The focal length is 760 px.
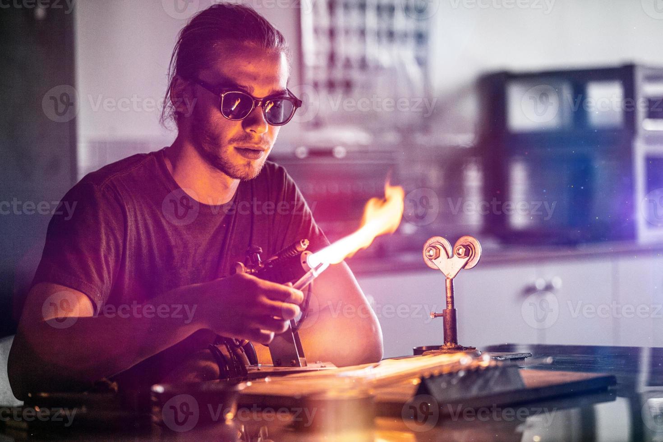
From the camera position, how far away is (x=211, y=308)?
4.00ft

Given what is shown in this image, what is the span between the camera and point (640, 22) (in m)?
4.02

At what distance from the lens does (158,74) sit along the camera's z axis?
2645mm

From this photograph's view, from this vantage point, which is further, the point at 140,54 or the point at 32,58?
the point at 140,54

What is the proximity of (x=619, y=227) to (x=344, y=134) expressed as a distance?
1379mm

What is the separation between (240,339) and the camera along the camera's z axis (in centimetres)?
132

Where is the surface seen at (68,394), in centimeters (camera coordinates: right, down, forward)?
(-38, 25, 111)

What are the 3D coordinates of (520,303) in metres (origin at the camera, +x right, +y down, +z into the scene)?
(0.78, 0.34, 3.16)

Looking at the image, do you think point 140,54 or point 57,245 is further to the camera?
point 140,54

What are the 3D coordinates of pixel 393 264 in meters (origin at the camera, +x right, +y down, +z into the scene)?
(0.24, 0.16, 2.88)

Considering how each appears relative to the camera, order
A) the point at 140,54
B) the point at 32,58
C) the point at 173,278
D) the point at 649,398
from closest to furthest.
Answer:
1. the point at 649,398
2. the point at 173,278
3. the point at 32,58
4. the point at 140,54

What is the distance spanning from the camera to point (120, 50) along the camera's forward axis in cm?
258

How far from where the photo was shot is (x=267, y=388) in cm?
102

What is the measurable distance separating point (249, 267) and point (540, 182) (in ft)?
8.20

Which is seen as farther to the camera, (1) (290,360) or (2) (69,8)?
(2) (69,8)

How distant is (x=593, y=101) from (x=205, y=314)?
9.31 ft

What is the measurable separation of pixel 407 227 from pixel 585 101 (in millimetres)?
1054

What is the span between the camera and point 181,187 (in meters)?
1.62

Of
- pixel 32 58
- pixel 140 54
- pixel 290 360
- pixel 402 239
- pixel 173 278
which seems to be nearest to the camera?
pixel 290 360

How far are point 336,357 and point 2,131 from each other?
1.00 meters

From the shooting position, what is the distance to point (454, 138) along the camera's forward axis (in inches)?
143

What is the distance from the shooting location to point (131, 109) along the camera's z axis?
2646 millimetres

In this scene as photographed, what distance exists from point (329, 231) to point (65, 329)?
1871 mm
